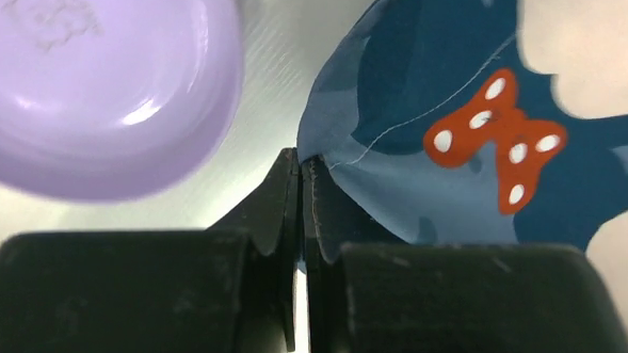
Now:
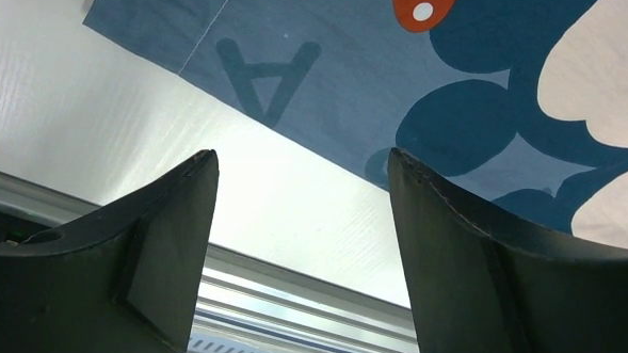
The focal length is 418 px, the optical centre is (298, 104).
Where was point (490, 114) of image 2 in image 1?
hidden
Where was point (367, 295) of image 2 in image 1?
out of view
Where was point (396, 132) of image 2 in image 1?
hidden
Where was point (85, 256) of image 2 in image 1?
on the gripper
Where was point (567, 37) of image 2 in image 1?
hidden
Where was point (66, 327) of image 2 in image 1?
on the gripper
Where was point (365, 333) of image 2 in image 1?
out of view
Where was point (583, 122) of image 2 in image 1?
hidden
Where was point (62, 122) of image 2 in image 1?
hidden
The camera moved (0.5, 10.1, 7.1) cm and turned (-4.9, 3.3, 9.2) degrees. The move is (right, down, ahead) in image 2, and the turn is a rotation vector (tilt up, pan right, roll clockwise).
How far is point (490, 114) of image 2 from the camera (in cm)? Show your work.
In image 1: hidden, so can't triangulate
Estimated depth ≈ 24.0 cm
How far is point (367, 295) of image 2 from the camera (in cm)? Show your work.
In image 1: out of view, so can't triangulate
Estimated depth ≈ 36.2 cm
